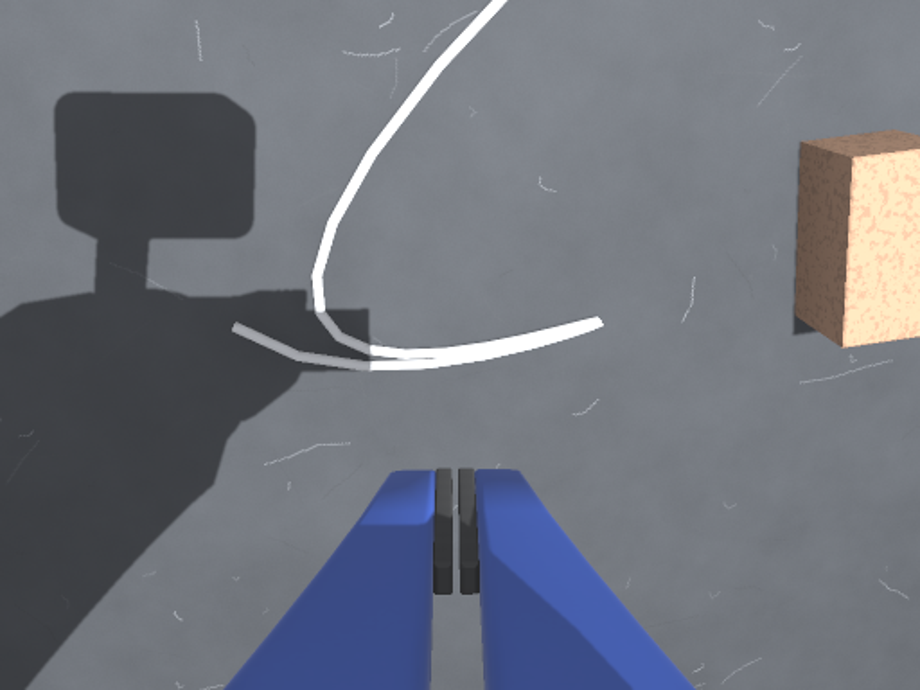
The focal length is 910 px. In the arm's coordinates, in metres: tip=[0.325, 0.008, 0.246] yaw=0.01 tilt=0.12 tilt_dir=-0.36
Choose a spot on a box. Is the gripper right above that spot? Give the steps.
Box: at (859, 238)
Spot straight below the gripper: (375, 155)
Offset right in the picture ≈ 0.192 m
Offset up in the picture ≈ -0.032 m
Picture right, in the arm's axes = (cos(yaw), sin(yaw)) = (cos(0.01), sin(0.01)) = (1.000, 0.010)
Picture up, in the arm's axes = (-sin(yaw), cos(yaw)) = (-0.010, 1.000)
Move = offset right × picture right + offset up × picture up = 0.192 × (1.000, 0.010) + (-0.032) × (-0.010, 1.000) = (0.192, -0.030) m
New position = tip + move = (0.325, 0.008) + (0.192, -0.030) = (0.517, -0.022) m
Distance to move = √(0.192² + (-0.030)²) = 0.194 m
Lined up (within 0.02 m)? 0.194 ≥ 0.02, so no
